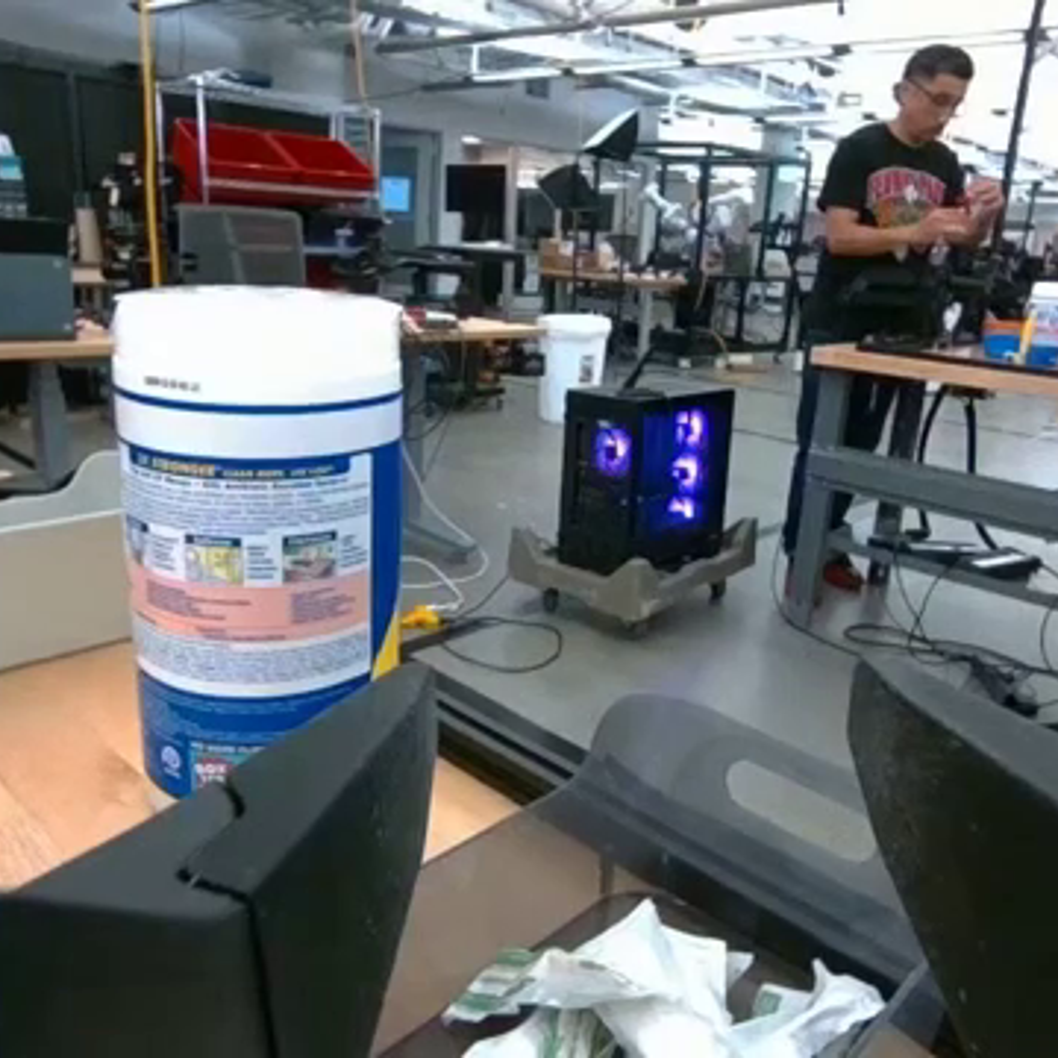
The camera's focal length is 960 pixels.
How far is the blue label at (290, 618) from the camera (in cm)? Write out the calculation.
Physical size ≈ 9.8 cm
Edge pixels: (138, 620), (394, 617)
Apparent size = sqrt((394 - 138)^2 + (620 - 617)^2) = 256 px
Distance = focal length * physical size / apparent size = 960 * 9.8 / 256 = 36.8 cm
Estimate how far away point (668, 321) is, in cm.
493.4
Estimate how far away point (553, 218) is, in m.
4.918
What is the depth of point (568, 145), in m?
5.040
